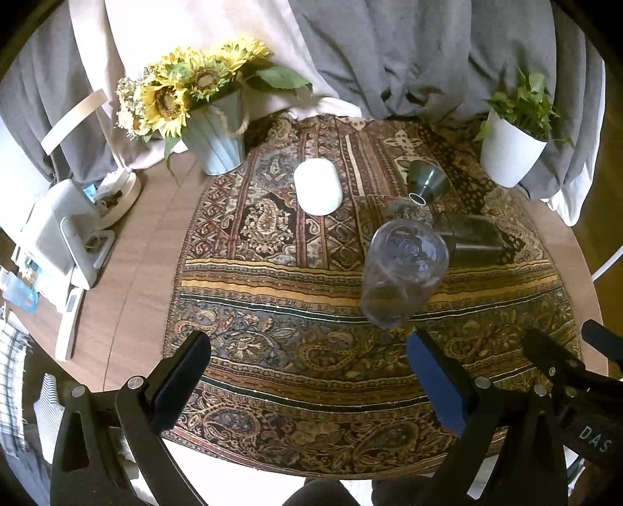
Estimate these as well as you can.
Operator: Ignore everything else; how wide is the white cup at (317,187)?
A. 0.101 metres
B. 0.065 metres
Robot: B. 0.065 metres
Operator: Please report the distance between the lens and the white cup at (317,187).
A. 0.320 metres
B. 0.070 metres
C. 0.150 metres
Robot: A. 0.320 metres
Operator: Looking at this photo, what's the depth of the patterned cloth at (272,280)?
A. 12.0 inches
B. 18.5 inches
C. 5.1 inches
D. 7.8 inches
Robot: A. 12.0 inches
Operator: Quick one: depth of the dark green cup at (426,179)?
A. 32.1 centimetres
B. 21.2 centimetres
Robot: A. 32.1 centimetres
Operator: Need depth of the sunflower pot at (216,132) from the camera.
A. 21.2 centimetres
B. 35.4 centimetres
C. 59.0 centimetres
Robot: B. 35.4 centimetres
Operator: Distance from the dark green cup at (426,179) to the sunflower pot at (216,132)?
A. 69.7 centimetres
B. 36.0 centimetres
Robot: B. 36.0 centimetres
